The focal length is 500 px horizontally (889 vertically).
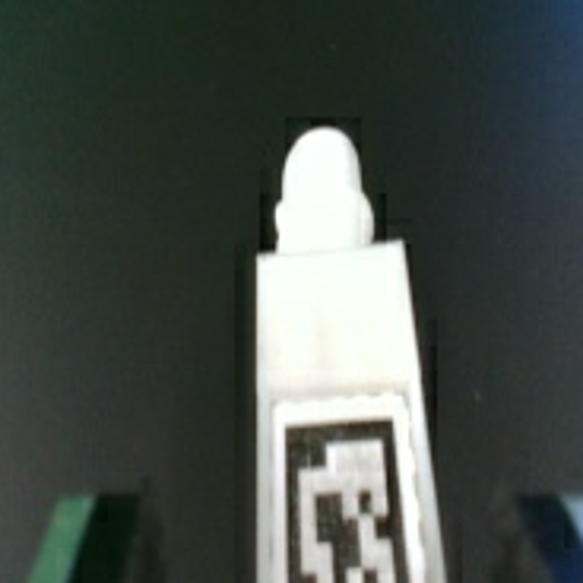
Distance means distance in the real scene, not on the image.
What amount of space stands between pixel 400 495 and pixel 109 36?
0.15m

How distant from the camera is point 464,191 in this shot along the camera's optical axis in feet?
0.49

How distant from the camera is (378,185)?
15.2 centimetres

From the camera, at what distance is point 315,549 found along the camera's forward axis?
85 millimetres

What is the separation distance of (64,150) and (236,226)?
0.06 m

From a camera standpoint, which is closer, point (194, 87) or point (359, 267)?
point (359, 267)

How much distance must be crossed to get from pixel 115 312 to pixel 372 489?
83 millimetres

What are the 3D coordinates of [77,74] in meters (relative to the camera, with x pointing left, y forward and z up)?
(0.075, 0.175, 0.043)

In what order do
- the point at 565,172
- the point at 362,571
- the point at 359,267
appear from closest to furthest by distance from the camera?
the point at 362,571
the point at 359,267
the point at 565,172

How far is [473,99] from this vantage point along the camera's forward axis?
16.4 centimetres

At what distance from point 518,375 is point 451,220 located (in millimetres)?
32

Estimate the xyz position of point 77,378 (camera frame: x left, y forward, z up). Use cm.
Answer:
(5.6, 13.3, -1.3)

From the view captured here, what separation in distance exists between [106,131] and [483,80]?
126 millimetres

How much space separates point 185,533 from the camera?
11.8 centimetres

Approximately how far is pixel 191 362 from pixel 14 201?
6.9cm

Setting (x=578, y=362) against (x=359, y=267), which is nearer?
(x=359, y=267)

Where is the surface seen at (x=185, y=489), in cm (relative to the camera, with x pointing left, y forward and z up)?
(2.5, 12.1, -2.7)

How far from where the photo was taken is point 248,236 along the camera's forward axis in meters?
0.15

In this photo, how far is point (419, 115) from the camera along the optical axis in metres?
0.16

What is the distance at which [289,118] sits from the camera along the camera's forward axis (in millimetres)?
164

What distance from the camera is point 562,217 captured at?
0.479 feet

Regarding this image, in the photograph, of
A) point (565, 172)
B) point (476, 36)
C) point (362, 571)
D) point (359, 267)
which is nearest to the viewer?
point (362, 571)

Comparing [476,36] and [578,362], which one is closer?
[578,362]
